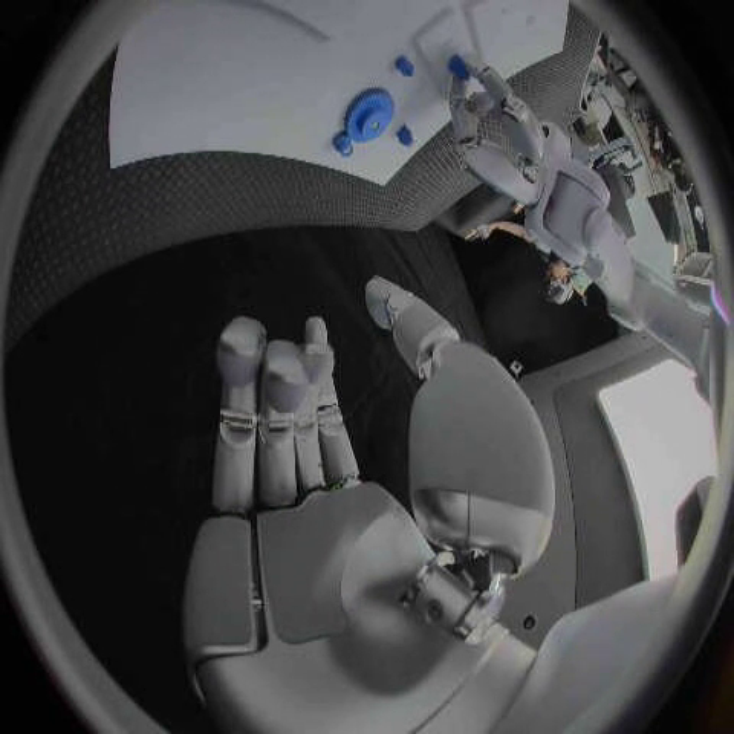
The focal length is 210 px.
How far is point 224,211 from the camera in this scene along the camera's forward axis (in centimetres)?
19.0

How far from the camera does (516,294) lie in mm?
2323

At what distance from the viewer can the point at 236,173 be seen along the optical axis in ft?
0.514

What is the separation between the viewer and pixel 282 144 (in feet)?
0.519

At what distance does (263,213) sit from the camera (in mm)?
239

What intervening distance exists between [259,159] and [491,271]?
3.061m

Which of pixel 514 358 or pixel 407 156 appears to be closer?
pixel 407 156

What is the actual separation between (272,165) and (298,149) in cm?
3.3

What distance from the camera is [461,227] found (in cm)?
126.7

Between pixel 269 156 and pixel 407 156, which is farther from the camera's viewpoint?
pixel 407 156

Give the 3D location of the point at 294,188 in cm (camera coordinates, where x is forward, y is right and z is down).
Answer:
(23.2, -8.9, -19.1)

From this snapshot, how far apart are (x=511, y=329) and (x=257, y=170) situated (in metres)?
3.299

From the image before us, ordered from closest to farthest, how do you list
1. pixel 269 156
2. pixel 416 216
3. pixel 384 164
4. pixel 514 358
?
1. pixel 269 156
2. pixel 384 164
3. pixel 416 216
4. pixel 514 358

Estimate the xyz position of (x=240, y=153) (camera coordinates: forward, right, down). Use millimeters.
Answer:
(140, -116, -165)

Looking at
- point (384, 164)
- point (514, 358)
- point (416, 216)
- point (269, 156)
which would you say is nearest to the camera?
point (269, 156)

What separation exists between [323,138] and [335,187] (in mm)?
101

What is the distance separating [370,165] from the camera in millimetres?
264

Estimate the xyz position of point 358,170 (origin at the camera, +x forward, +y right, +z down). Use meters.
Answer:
(0.262, -0.003, -0.238)

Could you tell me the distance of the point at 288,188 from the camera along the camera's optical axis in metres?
0.226

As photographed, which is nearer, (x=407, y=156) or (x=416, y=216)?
(x=407, y=156)

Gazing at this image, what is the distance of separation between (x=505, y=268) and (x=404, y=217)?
260.9 cm

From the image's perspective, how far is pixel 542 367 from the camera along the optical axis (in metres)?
2.443

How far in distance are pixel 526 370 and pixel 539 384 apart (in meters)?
0.262
